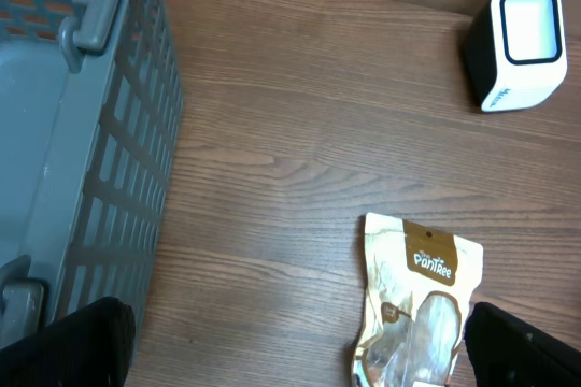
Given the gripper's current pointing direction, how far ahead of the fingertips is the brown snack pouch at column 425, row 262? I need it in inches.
9.1 in
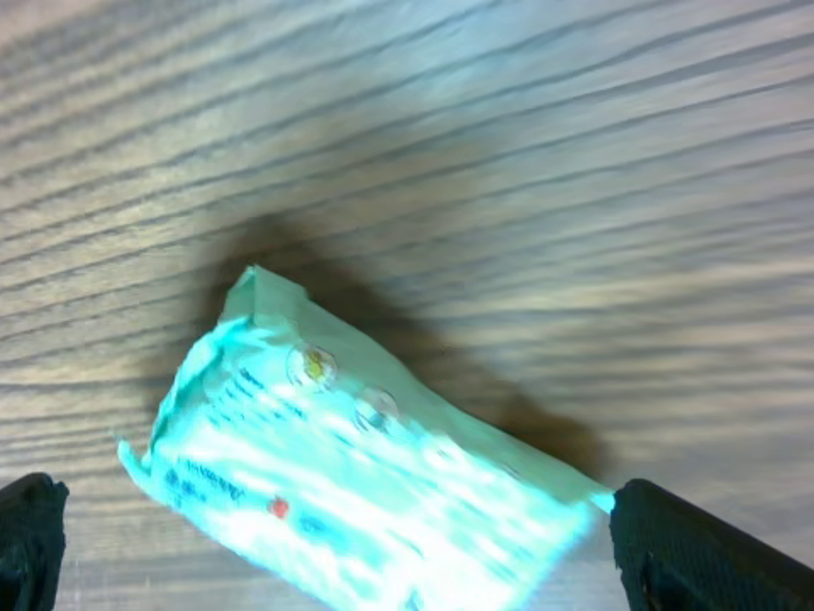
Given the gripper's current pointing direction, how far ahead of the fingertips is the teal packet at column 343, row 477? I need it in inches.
1.5 in
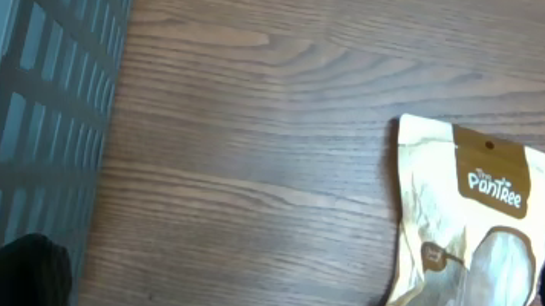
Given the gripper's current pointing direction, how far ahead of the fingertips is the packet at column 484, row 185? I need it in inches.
9.1 in
